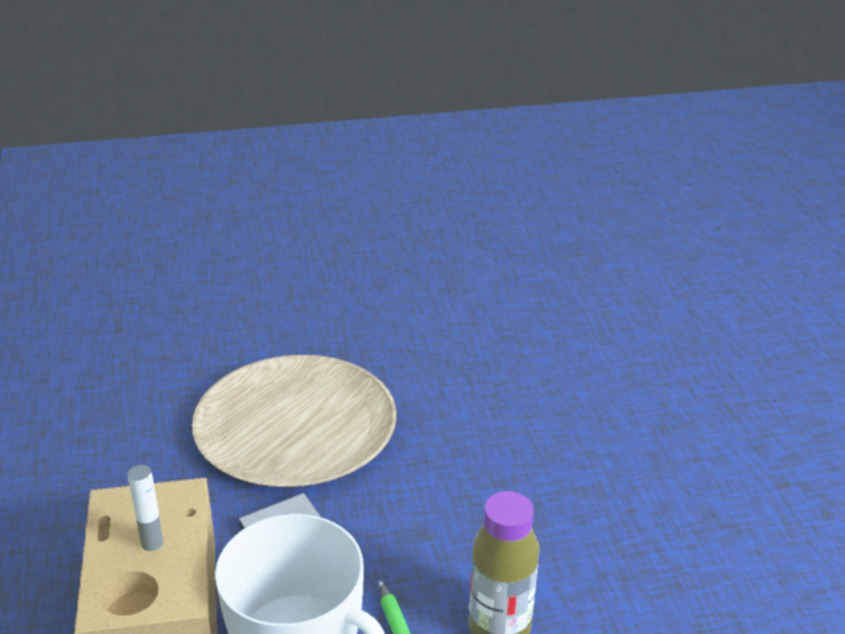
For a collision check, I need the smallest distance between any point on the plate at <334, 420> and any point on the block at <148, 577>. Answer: Approximately 5.4 centimetres.
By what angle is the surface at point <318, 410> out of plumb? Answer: Approximately 90 degrees.
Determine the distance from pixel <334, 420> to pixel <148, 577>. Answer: Approximately 25.0 centimetres.
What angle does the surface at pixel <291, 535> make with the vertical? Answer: Approximately 3 degrees.
